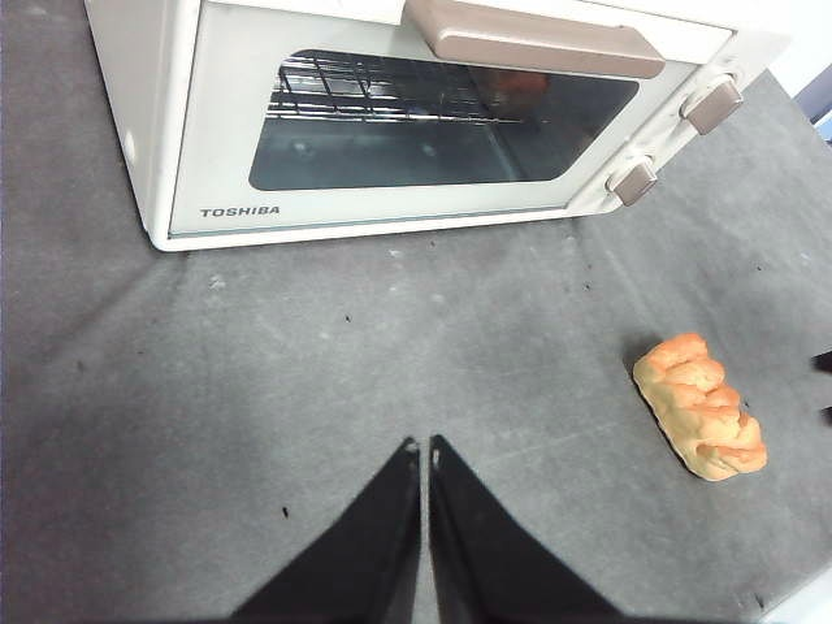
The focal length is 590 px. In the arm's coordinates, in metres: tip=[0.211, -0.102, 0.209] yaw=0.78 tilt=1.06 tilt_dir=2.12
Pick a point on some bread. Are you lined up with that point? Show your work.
Bread: at (698, 406)
Spot straight below the gripper: (272, 605)
Offset right in the picture ~ 0.267 m
Offset up in the picture ~ 0.139 m
Picture right, in the arm's axes = (cos(yaw), sin(yaw)) = (cos(0.78), sin(0.78)) = (0.711, 0.703)
Picture up, in the arm's axes = (-sin(yaw), cos(yaw)) = (-0.703, 0.711)
Move = offset right * picture right + offset up * picture up = 0.267 * (0.711, 0.703) + 0.139 * (-0.703, 0.711) = (0.092, 0.287) m
Goal = tip + move = (0.211, -0.102) + (0.092, 0.287) = (0.303, 0.185) m
Length of the move = sqrt(0.092**2 + 0.287**2) = 0.301 m
Lined up (within 0.02 m)? 0.301 >= 0.02, so no
